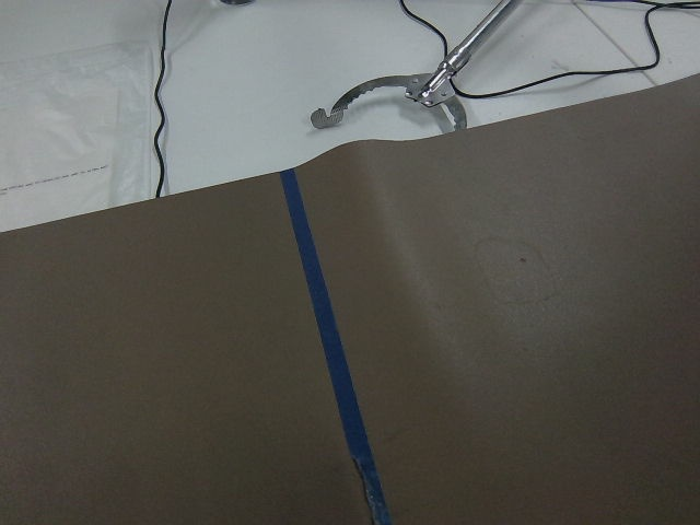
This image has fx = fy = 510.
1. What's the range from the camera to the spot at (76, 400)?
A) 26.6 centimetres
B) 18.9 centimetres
A
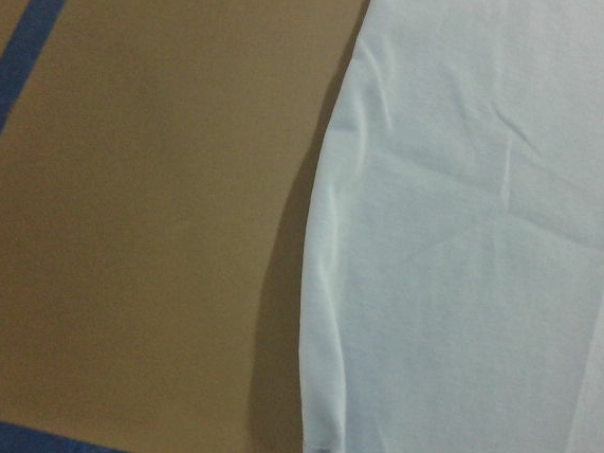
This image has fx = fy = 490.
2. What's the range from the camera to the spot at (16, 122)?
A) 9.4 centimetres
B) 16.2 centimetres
B
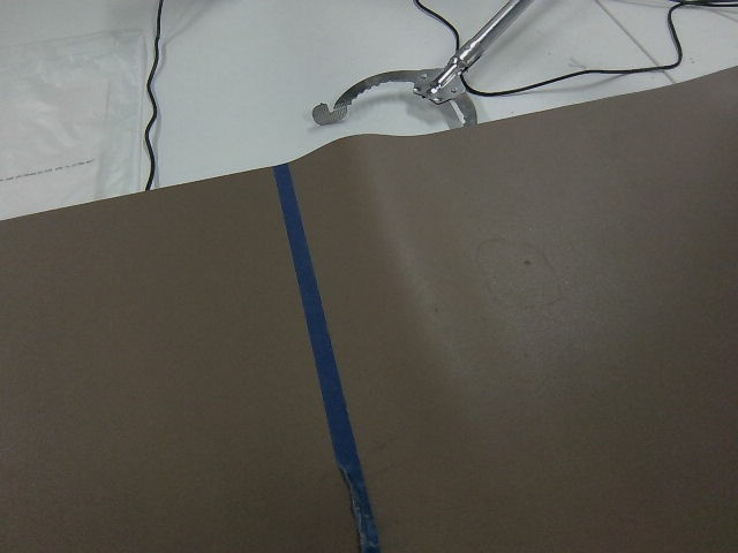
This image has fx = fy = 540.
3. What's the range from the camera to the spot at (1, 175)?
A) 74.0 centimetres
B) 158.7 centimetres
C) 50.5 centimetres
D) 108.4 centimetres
C
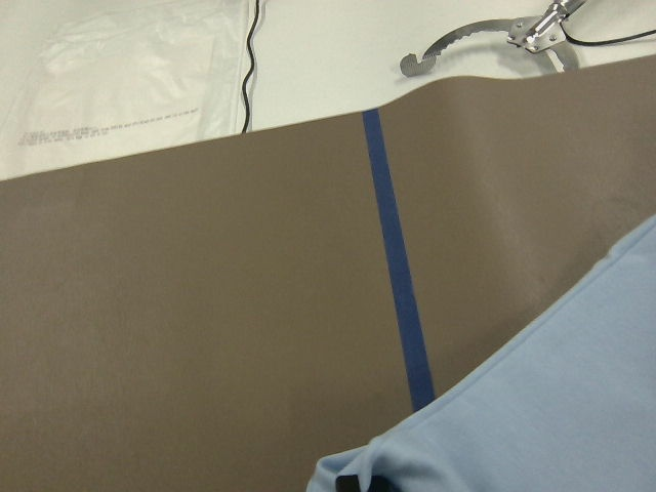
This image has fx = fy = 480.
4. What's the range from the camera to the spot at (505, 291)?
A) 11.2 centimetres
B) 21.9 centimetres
B
